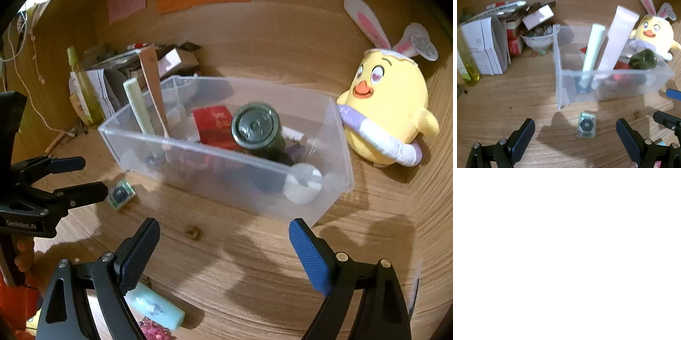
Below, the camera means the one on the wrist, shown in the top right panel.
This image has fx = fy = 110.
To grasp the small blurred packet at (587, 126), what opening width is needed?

2.6 centimeters.

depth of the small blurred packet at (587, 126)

14.3 centimeters.

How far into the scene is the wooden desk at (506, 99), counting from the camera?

16.5 centimeters.

